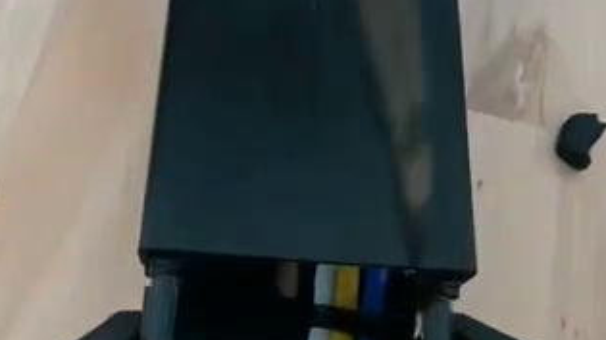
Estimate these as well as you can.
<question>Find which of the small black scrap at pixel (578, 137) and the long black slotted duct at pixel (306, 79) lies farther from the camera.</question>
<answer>That's the small black scrap.</answer>
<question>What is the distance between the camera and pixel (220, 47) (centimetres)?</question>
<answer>It's about 9.8 cm away.</answer>
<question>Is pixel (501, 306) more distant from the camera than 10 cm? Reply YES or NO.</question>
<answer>YES.</answer>
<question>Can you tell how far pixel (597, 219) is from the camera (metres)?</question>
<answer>Pixel (597, 219) sits about 0.156 m away.</answer>
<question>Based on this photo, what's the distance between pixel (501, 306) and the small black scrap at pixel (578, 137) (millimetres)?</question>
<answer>Around 47 mm.</answer>
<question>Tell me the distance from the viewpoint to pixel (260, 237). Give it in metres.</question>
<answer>Close to 0.087 m.</answer>
